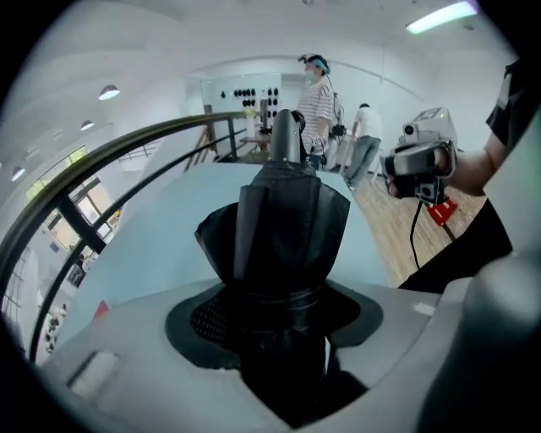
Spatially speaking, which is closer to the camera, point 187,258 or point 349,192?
point 187,258

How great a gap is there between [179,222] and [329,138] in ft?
4.858

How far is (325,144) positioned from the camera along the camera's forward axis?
3.734ft

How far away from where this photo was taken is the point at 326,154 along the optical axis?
52.25 inches

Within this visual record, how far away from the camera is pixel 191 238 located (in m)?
0.304

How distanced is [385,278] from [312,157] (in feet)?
4.145

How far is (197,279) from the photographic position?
22.6cm

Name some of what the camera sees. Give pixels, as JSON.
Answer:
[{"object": "umbrella", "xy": [283, 224]}]

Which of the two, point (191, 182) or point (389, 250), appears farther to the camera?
point (389, 250)

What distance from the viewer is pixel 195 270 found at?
0.241 metres

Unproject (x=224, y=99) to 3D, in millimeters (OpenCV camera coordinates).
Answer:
(-1686, -3907, 3364)

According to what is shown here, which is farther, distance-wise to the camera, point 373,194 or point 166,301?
point 373,194

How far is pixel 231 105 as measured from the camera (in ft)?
11.526

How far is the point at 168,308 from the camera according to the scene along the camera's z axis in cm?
16.9

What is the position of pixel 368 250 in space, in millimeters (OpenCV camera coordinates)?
(250, 100, 285)

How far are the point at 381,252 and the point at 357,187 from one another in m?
1.319

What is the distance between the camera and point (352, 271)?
0.247 m

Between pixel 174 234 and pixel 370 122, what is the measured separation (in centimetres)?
238.3
